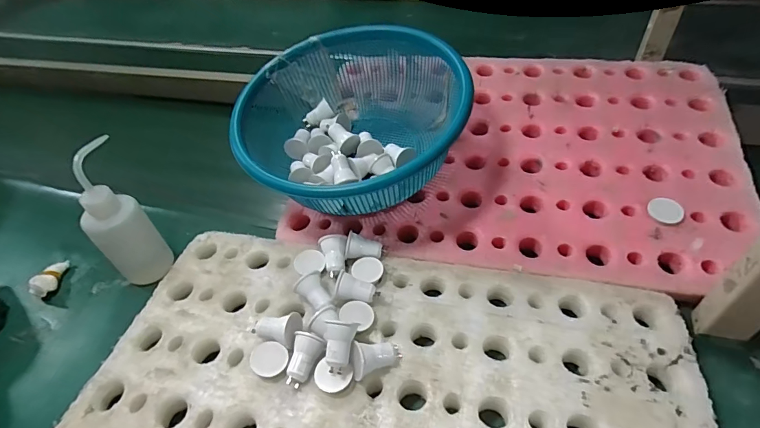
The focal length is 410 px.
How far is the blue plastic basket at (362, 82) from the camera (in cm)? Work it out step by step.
Endpoints: (231, 113), (471, 113)
Physical size ≈ 30.9 cm
Size in pixels = 471 − 231 = 240 px
Depth = focal length × physical size / size in pixels = 410 × 30.9 / 240 = 52.8 cm
